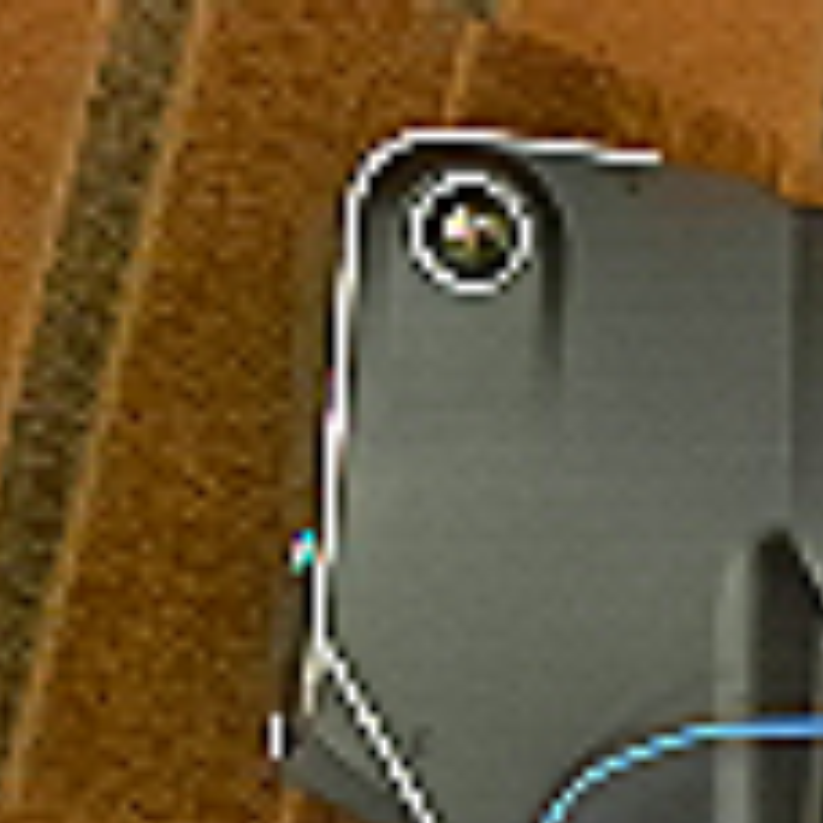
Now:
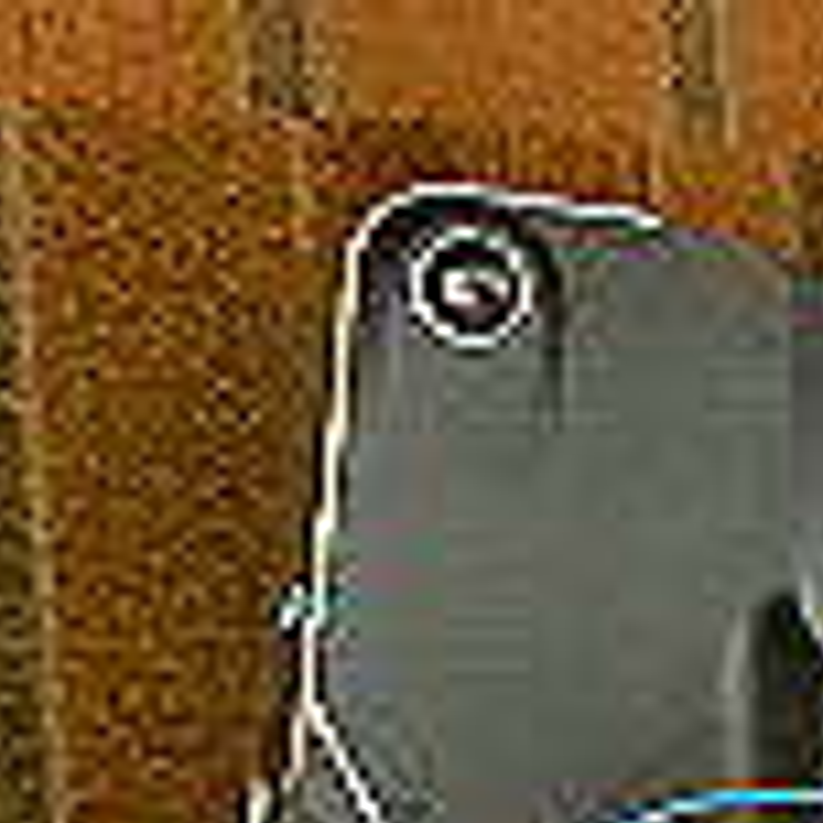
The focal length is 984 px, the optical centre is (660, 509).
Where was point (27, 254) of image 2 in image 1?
[194, 67]
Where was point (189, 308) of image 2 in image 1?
[324, 161]
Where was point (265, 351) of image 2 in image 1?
hidden
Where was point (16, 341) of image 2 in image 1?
[160, 142]
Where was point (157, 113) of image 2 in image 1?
out of view
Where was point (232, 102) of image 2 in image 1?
out of view
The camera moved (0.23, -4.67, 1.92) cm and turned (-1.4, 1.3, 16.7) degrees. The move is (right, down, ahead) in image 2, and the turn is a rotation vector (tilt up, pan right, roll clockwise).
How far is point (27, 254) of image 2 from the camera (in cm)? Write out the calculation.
In image 1: (194, 67)
Lens distortion: small
Corrected for the turn = (194, 67) rotated by (1.4, -1.3, -16.7) degrees = (48, 192)
Shift in y = 192 - 254 = -62 px
Pixels from centre = 192 - 509 = -317 px
Depth = (focal length · move down - pixels from centre · move ahead) / shift = (984 · (-4.67) - (-317) · 1.92) / (-62) = (-4595.28 - (-608.64)) / (-62) = -3986.64 / (-62) = 64.3 cm
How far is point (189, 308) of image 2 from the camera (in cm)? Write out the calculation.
In image 1: (324, 161)
Lens distortion: small
Corrected for the turn = (324, 161) rotated by (1.4, -1.3, -16.7) degrees = (205, 248)
Shift in y = 248 - 308 = -60 px
Pixels from centre = 248 - 509 = -261 px
Depth = (focal length · move down - pixels from centre · move ahead) / shift = (984 · (-4.67) - (-261) · 1.92) / (-60) = (-4595.28 - (-501.12)) / (-60) = -4094.16 / (-60) = 68.2 cm
